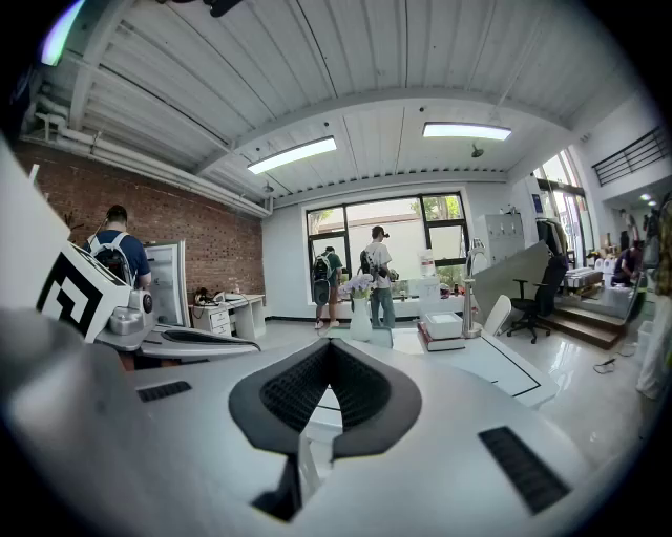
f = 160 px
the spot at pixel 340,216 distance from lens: 3.453 meters
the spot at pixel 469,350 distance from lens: 0.441 meters
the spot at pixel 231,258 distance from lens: 2.722 meters
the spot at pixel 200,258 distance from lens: 2.088 meters
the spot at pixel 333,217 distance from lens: 3.498 meters
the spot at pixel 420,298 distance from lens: 2.498 meters
